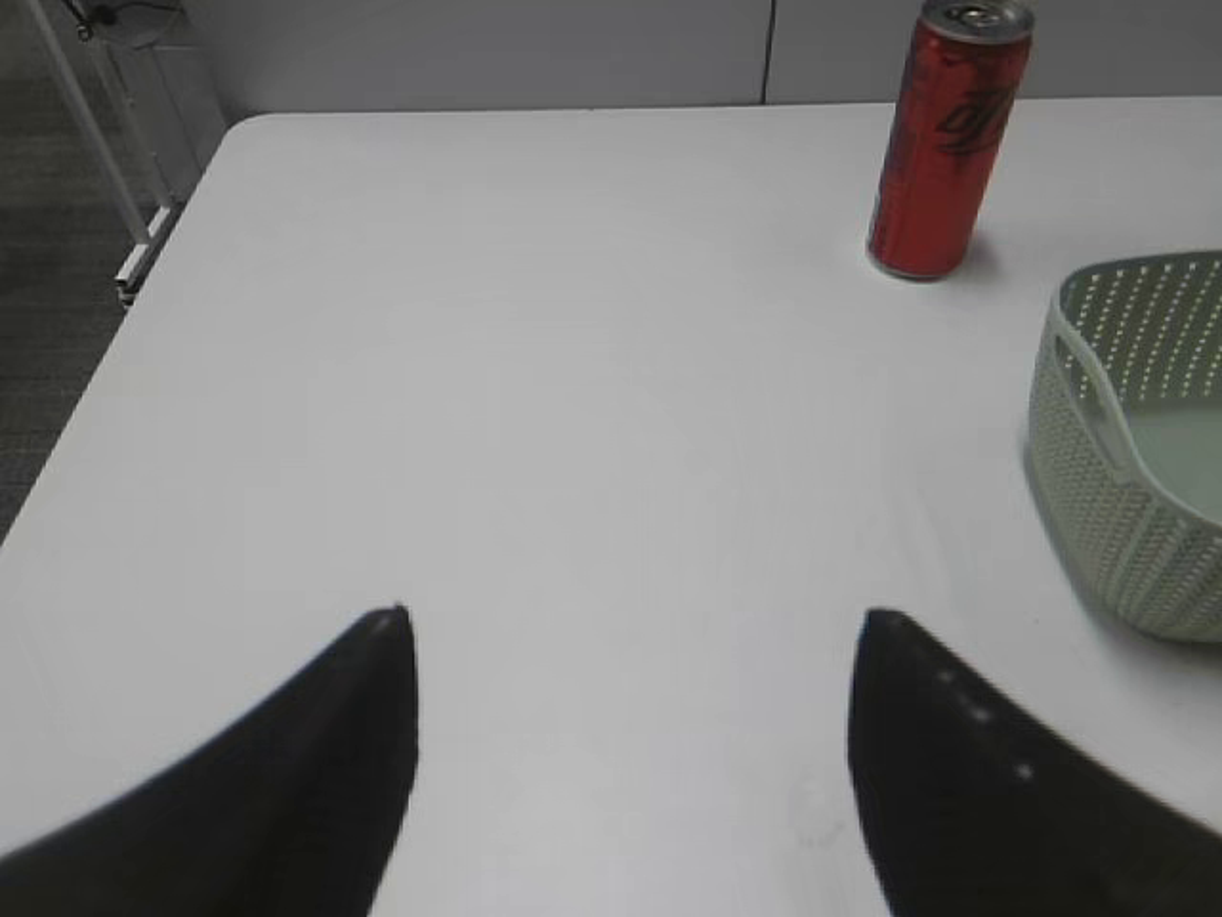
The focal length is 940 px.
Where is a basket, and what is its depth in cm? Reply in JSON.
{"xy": [1148, 516], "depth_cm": 34.9}
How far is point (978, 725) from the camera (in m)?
0.09
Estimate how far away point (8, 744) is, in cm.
37.9
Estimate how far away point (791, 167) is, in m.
0.63
